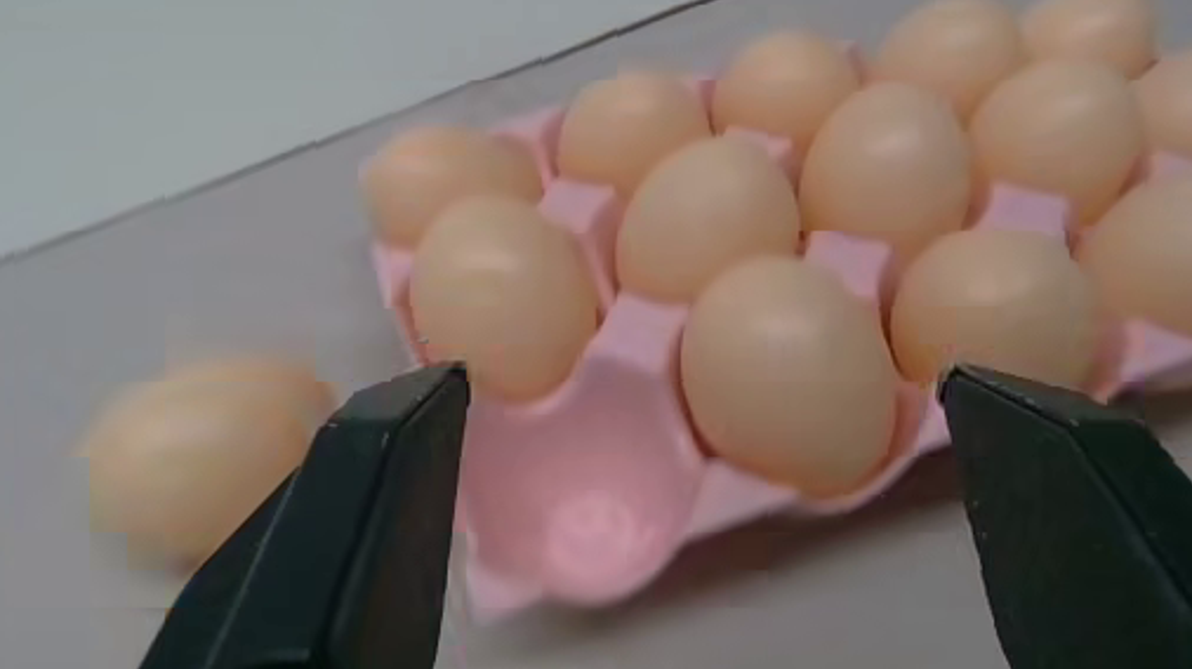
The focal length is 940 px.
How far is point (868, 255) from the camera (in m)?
0.191
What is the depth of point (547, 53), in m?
0.320
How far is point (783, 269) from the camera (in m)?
0.174
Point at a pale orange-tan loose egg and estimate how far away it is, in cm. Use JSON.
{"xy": [203, 448], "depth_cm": 16.7}
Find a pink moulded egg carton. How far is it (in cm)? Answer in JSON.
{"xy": [568, 526], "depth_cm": 17.5}
